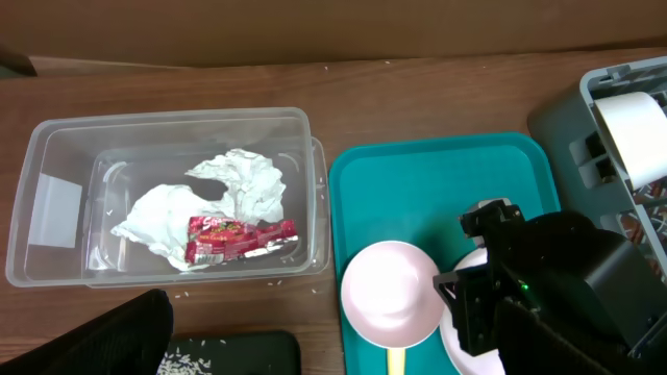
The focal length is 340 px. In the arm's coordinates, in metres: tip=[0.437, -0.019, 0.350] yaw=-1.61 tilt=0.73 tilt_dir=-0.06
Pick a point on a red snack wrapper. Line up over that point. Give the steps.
Red snack wrapper: pixel (225, 240)
Spot straight below the gripper: (329, 289)
Gap right in the image ≈ -0.129 m
Gap up in the image ≈ 0.059 m
Image right, in the arm's axes = (cos(yaw), sin(yaw)) = (cos(-1.61), sin(-1.61)) = (-0.039, -0.999)
Image up, in the arm's axes = (-sin(yaw), cos(yaw)) = (0.999, -0.039)
Move = gap right × image right + gap up × image up = -0.129 × (-0.039, -0.999) + 0.059 × (0.999, -0.039) = (0.064, 0.127) m
Goal = tip + move = (0.437, -0.019) + (0.064, 0.127) = (0.501, 0.108) m
Distance to move = √(0.064² + 0.127²) = 0.142 m
Lined up already (within 0.02 m)? 0.142 ≥ 0.02, so no
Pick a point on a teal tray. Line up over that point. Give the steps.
Teal tray: pixel (406, 183)
Spot straight below the gripper: (329, 289)
Gap right in the image ≈ 0.107 m
Gap up in the image ≈ 0.141 m
Image right, in the arm's axes = (cos(yaw), sin(yaw)) = (cos(-1.61), sin(-1.61)) = (-0.039, -0.999)
Image up, in the arm's axes = (-sin(yaw), cos(yaw)) = (0.999, -0.039)
Move = gap right × image right + gap up × image up = 0.107 × (-0.039, -0.999) + 0.141 × (0.999, -0.039) = (0.137, -0.112) m
Goal = tip + move = (0.437, -0.019) + (0.137, -0.112) = (0.574, -0.131) m
Distance to move = √(0.137² + (-0.112)²) = 0.177 m
Lined up already (within 0.02 m)? 0.177 ≥ 0.02, so no
